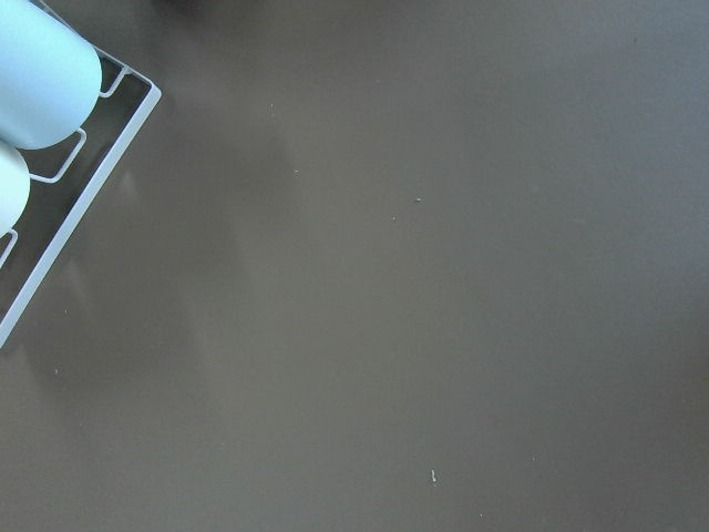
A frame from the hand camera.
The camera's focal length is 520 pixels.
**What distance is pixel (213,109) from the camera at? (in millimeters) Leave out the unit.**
373

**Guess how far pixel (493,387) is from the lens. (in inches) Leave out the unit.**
13.9

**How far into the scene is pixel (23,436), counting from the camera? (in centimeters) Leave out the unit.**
36.1

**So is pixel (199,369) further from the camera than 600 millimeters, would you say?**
No

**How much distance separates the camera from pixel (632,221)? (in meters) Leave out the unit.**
0.358

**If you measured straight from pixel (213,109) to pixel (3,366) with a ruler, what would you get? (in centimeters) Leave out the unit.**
23.7

